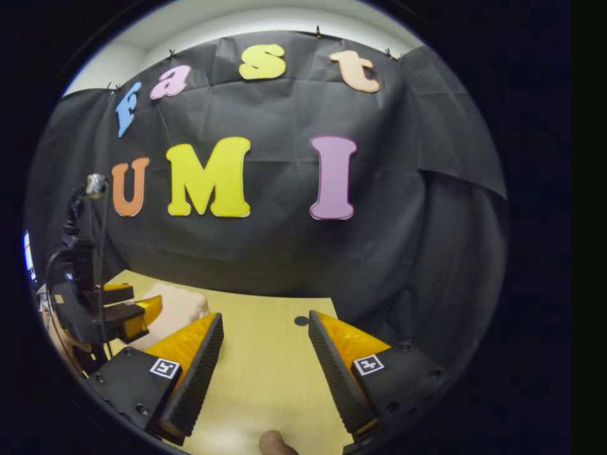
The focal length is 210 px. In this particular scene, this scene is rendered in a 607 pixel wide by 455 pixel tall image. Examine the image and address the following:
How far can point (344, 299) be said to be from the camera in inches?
33.74

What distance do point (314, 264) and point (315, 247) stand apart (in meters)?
0.077

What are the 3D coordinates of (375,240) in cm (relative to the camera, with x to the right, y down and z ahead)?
(29.1, 5.3, 80.4)

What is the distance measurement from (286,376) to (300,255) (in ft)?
1.616

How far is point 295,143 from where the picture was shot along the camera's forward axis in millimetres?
695

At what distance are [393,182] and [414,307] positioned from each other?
2.089ft

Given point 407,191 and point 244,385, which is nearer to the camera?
point 244,385

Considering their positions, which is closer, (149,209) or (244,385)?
(244,385)

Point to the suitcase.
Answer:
(178, 308)

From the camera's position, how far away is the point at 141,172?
69.4cm

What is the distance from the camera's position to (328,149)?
700 mm

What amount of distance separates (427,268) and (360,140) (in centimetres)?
65.3

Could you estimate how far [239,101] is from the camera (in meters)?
0.649

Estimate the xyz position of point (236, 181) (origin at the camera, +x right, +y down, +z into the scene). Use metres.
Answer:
(-0.233, -0.194, 0.714)

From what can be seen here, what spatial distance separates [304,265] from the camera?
804 mm

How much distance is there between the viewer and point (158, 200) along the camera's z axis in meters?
0.727

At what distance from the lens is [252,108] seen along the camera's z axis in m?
0.658
